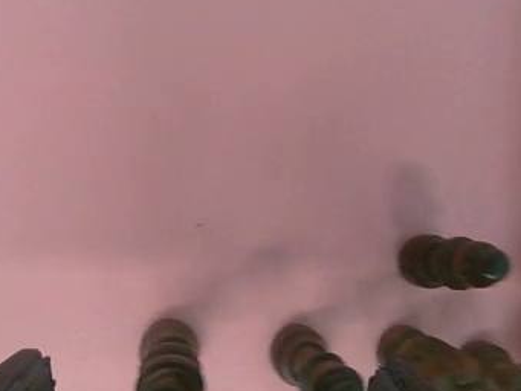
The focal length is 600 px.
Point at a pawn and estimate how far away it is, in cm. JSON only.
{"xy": [303, 359], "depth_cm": 16.1}
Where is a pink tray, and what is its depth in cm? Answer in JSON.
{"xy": [153, 64], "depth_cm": 18.8}
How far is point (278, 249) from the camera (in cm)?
18.7
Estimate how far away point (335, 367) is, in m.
0.146
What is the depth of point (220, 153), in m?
0.188
